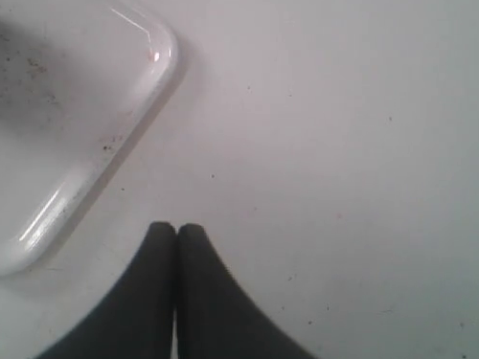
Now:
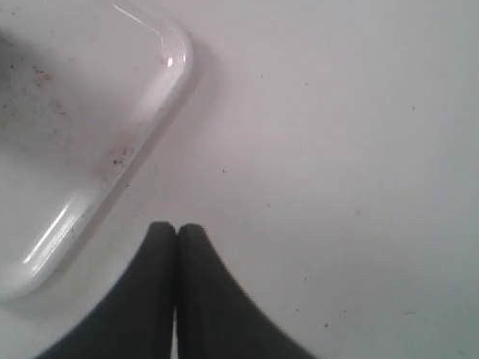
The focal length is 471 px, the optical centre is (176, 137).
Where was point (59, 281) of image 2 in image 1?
[52, 259]
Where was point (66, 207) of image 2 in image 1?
[58, 190]
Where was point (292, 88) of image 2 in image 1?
[269, 82]
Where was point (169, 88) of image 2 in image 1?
[155, 81]
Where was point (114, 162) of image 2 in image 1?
[104, 148]
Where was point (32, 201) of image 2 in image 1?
[26, 184]
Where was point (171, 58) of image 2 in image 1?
[157, 53]
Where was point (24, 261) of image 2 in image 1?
[19, 240]
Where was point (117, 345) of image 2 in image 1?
on the gripper
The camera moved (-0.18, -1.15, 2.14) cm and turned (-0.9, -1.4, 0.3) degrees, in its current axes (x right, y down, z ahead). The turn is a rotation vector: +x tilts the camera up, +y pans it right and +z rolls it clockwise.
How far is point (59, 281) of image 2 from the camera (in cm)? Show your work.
Match in image 1: (52, 259)
Lens distortion: small
With the camera's turn undone = (52, 259) rotated by (0.9, 1.4, -0.3) degrees = (65, 251)
Parallax in y = 251 - 281 = -30 px
Pixels from centre = 251 - 137 = 114 px
Depth = (focal length * move down - pixels from centre * move ahead) / parallax = (471 * (-1.15) - 114 * 2.14) / (-30) = (-541.65 - 243.96) / (-30) = -785.61 / (-30) = 26.2 cm
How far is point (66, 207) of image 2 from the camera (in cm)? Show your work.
Match in image 1: (58, 190)
Lens distortion: small
With the camera's turn undone = (58, 190) rotated by (0.9, 1.4, -0.3) degrees = (71, 183)
Parallax in y = 183 - 207 = -24 px
Pixels from centre = 183 - 137 = 46 px
Depth = (focal length * move down - pixels from centre * move ahead) / parallax = (471 * (-1.15) - 46 * 2.14) / (-24) = (-541.65 - 98.44) / (-24) = -640.09 / (-24) = 26.7 cm
